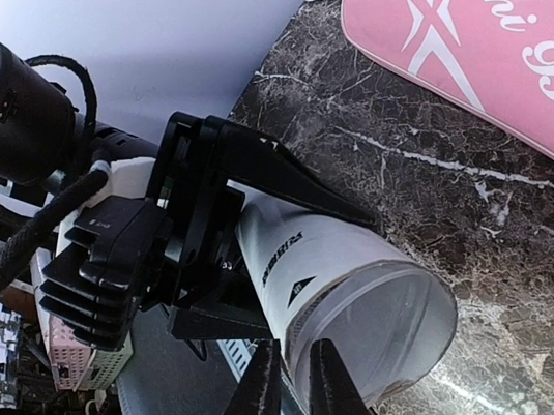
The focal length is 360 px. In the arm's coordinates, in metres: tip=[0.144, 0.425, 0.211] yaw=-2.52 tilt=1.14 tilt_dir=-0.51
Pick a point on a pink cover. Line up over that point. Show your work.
Pink cover: pixel (514, 38)
Spot straight below the gripper: (349, 353)
Error right in the picture ≈ 0.105 m
Error up in the picture ≈ 0.245 m
Picture right, in the arm's axes = (cos(yaw), sin(yaw)) = (cos(-2.52), sin(-2.52)) = (-0.813, -0.582)
Picture up, in the arm's axes = (-sin(yaw), cos(yaw)) = (0.582, -0.813)
Move = error right × picture right + error up × picture up = 0.105 × (-0.813, -0.582) + 0.245 × (0.582, -0.813) = (0.057, -0.260) m
New position = tip + move = (0.144, 0.425) + (0.057, -0.260) = (0.201, 0.165) m
Length of the move = √(0.057² + (-0.260)²) = 0.266 m
Already lined up (within 0.02 m)? 0.266 ≥ 0.02, so no
